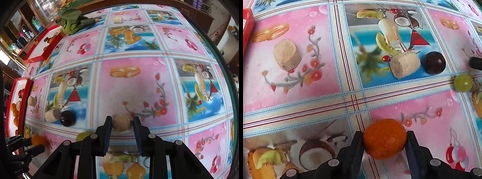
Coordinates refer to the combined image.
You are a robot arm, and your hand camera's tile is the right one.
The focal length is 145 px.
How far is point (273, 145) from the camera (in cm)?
9.9
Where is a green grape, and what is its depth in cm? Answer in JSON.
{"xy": [462, 82], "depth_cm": 17.1}
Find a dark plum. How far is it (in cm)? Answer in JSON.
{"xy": [435, 62], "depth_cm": 15.6}
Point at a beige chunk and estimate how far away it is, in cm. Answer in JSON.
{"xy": [405, 65], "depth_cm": 13.9}
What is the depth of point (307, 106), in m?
0.121
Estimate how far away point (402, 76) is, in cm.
14.4
